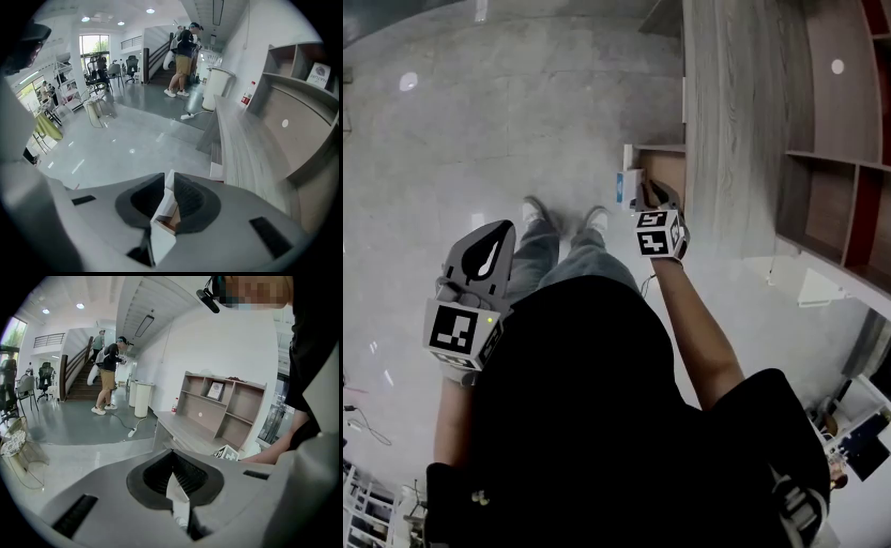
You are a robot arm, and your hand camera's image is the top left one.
### Would you say the drawer located at (216, 169) sits under 0.28 m away from the camera?
[A] Yes
[B] No
[B] No

### Measured from the camera, is the surface at (172, 111) farther than the surface at (134, 82)?
[A] Yes
[B] No
[B] No

### checking depth order, the surface at (146, 91) or the surface at (192, 92) nearer the camera?
[A] the surface at (192, 92)
[B] the surface at (146, 91)
[B] the surface at (146, 91)

### Is the surface at (135, 146) more in the foreground than the surface at (154, 93)?
[A] No
[B] Yes
[B] Yes

### Find the depth of the surface at (158, 146).
[A] 1.02 m
[B] 0.33 m
[C] 0.19 m
[D] 0.58 m
[A] 1.02 m

### How far apart, point to point, are the surface at (134, 82) and the drawer located at (216, 169)?
[A] 3.74 m
[B] 1.79 m
[A] 3.74 m

